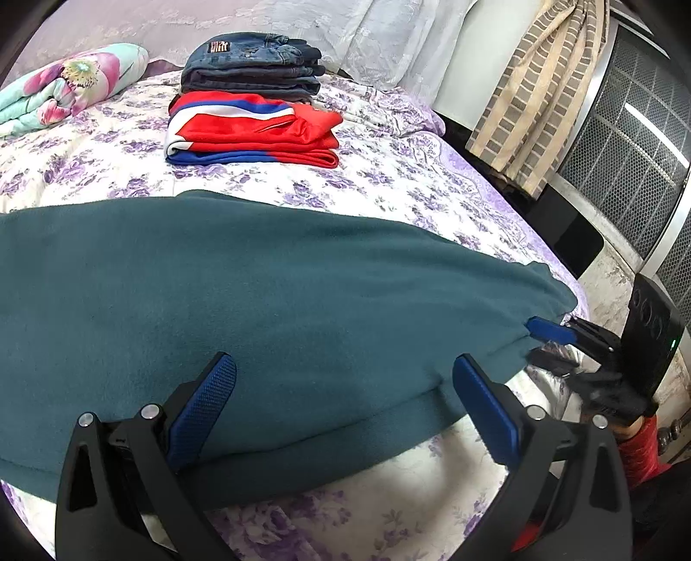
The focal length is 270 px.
At which pixel can you see a bed, and how far away, in centimeters? Format: JSON
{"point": [388, 181], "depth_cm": 36.1}
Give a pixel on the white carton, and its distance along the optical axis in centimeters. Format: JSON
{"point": null, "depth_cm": null}
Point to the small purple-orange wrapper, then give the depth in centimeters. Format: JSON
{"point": null, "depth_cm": null}
